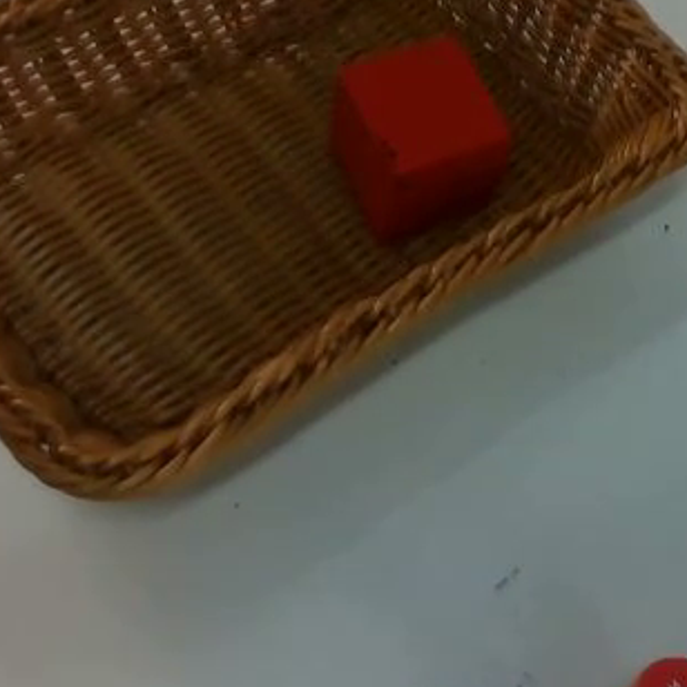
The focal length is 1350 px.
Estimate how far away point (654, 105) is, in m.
0.528
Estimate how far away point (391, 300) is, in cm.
45.7
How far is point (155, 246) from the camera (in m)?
0.504
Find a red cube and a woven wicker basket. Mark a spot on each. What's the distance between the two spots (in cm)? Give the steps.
Red cube: at (418, 123), depth ≈ 48.4 cm
Woven wicker basket: at (81, 179), depth ≈ 51.3 cm
Gap across the image ≈ 12.8 cm
Depth gap = 51.3 − 48.4 = 2.9 cm
Distance = √(gap across the image² + depth gap²) = √(12.8² + 2.9²) = 13.1 cm
